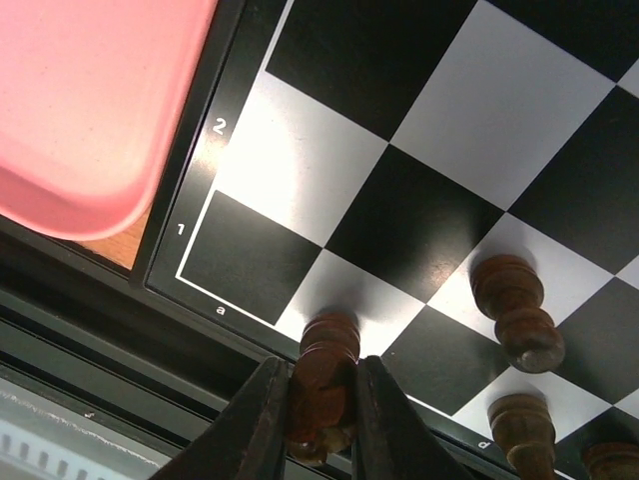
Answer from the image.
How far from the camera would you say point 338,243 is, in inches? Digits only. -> 4.0
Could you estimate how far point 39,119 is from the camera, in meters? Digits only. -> 0.113
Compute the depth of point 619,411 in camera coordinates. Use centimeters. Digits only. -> 11.1
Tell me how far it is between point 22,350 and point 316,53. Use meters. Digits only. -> 0.182
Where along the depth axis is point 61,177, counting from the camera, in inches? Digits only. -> 4.8
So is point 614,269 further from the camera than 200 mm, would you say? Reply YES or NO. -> NO
